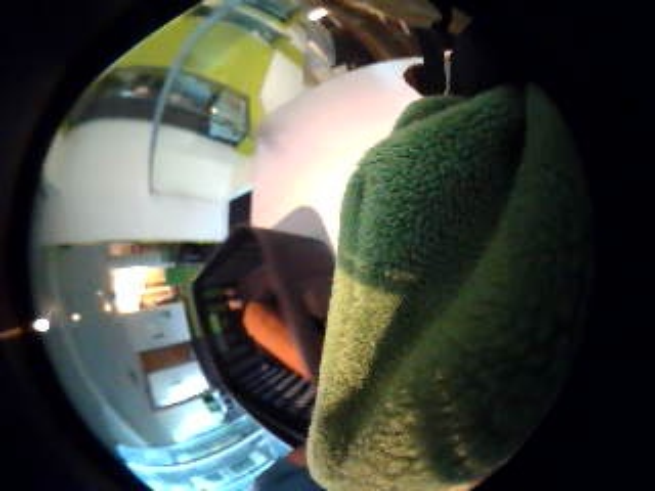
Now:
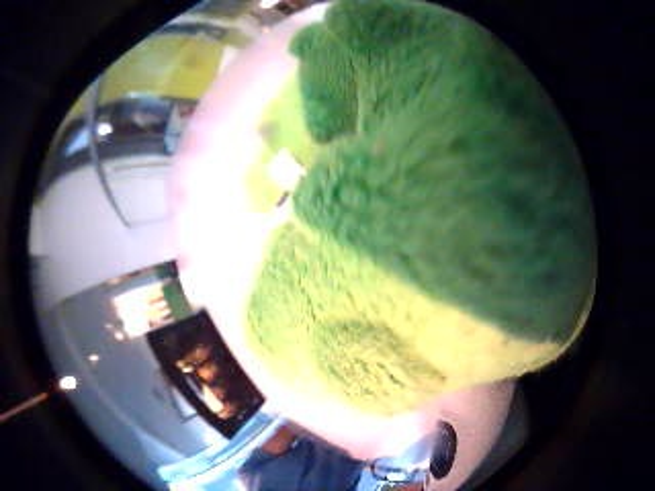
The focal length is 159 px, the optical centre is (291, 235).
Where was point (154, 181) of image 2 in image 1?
[191, 157]
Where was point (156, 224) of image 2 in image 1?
[184, 199]
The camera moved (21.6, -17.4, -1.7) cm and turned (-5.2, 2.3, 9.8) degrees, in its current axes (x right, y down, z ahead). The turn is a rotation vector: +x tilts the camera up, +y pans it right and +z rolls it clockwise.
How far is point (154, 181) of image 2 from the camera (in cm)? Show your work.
In image 1: (191, 157)
Lens distortion: too large to triangulate
Estimated depth ≈ 132.7 cm
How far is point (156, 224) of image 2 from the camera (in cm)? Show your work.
In image 1: (184, 199)
Lens distortion: too large to triangulate
Estimated depth ≈ 135.6 cm
